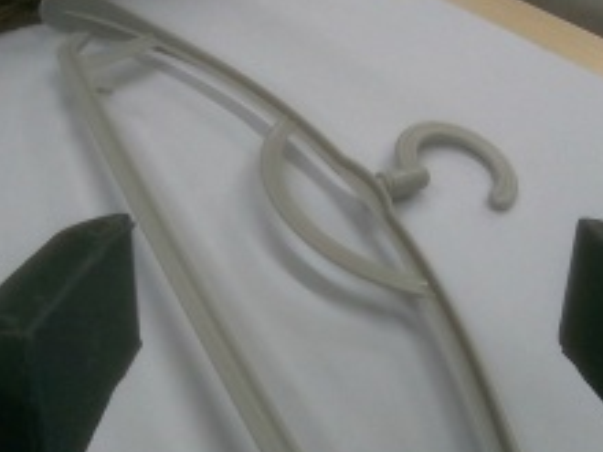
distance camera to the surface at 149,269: 249 millimeters
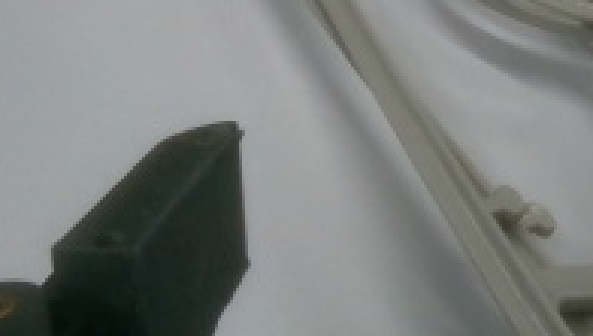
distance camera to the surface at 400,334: 181 millimeters
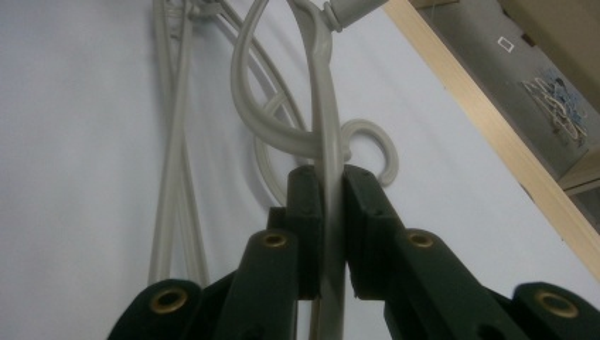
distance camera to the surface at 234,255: 204 millimeters
